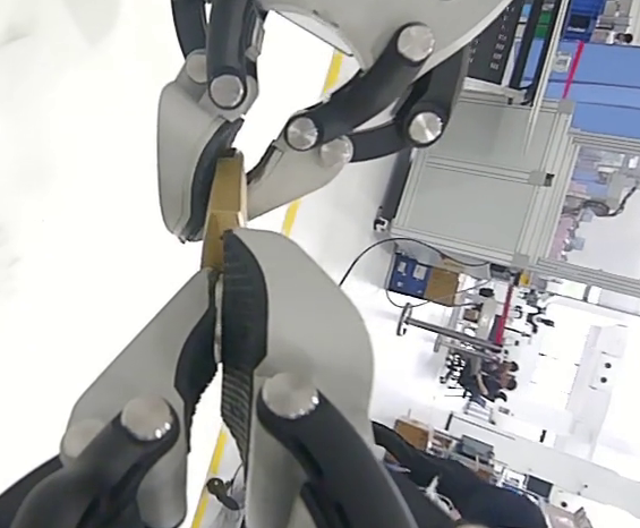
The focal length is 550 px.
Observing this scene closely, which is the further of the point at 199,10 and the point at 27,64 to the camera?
the point at 27,64

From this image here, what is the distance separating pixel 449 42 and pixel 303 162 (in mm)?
44

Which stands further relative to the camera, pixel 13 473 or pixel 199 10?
pixel 13 473

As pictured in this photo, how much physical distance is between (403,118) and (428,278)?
3880 mm

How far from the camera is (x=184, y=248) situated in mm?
418

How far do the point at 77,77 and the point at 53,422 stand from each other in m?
0.22

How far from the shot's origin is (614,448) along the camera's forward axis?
235.46 inches

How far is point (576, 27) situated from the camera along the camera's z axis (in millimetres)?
2915

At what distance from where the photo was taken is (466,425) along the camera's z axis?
649.5cm

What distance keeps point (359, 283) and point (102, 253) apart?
126.42 inches

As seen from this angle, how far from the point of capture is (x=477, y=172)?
3.30 meters

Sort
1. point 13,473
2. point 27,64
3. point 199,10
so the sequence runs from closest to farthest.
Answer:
point 199,10, point 27,64, point 13,473

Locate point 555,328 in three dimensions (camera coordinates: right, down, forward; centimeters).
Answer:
(250.6, 67.1, 637.4)

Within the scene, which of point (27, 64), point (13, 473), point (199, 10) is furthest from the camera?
point (13, 473)

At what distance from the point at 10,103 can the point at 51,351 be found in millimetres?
153

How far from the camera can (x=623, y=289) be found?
2.99 meters

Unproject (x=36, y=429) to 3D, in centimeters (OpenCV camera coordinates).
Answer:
(-17.7, 10.7, 31.8)

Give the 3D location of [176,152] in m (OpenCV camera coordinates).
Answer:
(-0.035, -0.029, 0.136)

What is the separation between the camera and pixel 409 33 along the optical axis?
0.431 ft

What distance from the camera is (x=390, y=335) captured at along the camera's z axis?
4668 millimetres

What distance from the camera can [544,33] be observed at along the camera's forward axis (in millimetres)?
2889

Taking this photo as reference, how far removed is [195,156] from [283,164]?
0.03 m
